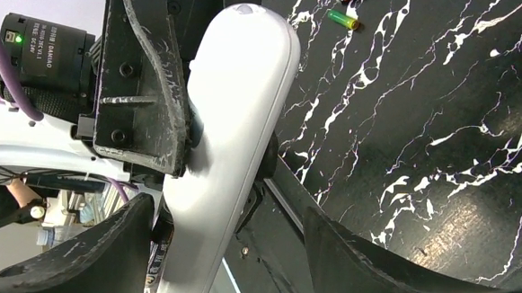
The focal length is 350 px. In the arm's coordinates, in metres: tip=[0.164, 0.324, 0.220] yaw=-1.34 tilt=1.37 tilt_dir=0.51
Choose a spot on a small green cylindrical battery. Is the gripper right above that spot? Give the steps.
Small green cylindrical battery: pixel (339, 18)
Going straight down, the gripper lands at: (457, 251)
Gap right in the picture ≈ -0.060 m
Gap up in the picture ≈ 0.257 m
Picture right, in the arm's axes = (cos(yaw), sin(yaw)) = (cos(-1.34), sin(-1.34)) = (0.229, -0.973)
Picture up, in the arm's axes = (-sin(yaw), cos(yaw)) = (0.973, 0.229)
Move = gap right · picture right + gap up · picture up = -0.060 · (0.229, -0.973) + 0.257 · (0.973, 0.229) = (0.236, 0.117) m
New position = tip + move = (0.164, 0.324) + (0.236, 0.117) = (0.400, 0.441) m
Distance to move = √(0.236² + 0.117²) = 0.263 m
Lined up (within 0.02 m)? 0.263 ≥ 0.02, so no
